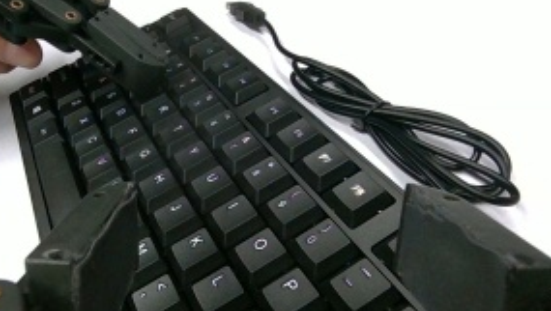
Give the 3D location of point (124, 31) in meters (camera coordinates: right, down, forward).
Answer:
(-0.075, -0.061, 0.204)

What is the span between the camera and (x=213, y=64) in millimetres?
222

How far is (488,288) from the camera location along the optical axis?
0.07 meters

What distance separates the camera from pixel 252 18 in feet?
0.92

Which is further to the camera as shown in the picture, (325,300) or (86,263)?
(325,300)

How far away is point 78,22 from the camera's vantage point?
0.19m

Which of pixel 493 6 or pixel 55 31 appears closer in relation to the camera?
pixel 55 31

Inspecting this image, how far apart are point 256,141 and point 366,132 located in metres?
0.06

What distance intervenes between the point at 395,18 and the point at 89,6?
0.581ft

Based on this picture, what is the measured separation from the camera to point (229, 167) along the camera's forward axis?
0.17 metres

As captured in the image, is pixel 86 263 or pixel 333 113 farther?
pixel 333 113

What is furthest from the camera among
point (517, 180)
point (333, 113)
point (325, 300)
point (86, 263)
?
point (333, 113)

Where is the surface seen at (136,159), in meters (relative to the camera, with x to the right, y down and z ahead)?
(-0.062, 0.002, 0.183)

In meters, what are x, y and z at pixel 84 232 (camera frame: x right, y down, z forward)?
(-0.033, 0.013, 0.068)

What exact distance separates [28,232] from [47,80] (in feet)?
0.36

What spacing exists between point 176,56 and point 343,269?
158 mm

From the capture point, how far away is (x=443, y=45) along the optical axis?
244 mm

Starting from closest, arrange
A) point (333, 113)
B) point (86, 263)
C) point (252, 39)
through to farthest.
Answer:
1. point (86, 263)
2. point (333, 113)
3. point (252, 39)

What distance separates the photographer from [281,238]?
0.490 ft

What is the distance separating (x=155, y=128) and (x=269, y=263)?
95 mm

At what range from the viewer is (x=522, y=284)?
67 mm

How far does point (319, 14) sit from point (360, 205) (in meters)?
0.18

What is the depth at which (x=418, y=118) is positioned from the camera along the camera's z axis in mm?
190
